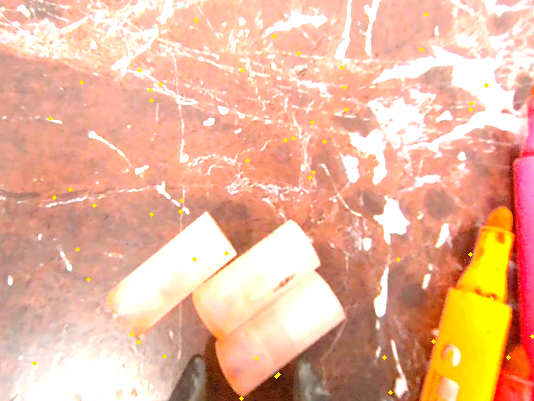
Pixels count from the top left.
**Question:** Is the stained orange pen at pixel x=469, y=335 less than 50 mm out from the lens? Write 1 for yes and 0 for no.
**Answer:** 0

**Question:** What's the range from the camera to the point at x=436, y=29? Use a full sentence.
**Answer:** In camera coordinates, the point at x=436, y=29 has a depth of 119 mm.

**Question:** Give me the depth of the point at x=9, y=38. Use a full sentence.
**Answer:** Relative to the camera, the point at x=9, y=38 sits at a depth of 110 mm.

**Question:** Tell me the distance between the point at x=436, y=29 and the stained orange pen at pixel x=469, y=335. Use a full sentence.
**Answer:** The point at x=436, y=29 and the stained orange pen at pixel x=469, y=335 are 95 mm apart.

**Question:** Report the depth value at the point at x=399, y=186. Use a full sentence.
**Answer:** The depth at the point at x=399, y=186 is 110 mm.

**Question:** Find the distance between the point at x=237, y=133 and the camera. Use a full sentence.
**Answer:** Relative to the camera, the point at x=237, y=133 sits at a depth of 110 mm.

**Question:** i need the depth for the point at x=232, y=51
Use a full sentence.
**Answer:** The distance between the camera and the point at x=232, y=51 comes out to 114 mm.

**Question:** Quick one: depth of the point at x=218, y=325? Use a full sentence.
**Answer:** The point at x=218, y=325 appears at a camera distance of 91 mm.

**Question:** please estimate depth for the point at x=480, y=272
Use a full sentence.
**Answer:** The distance between the lens and the point at x=480, y=272 is 98 mm.

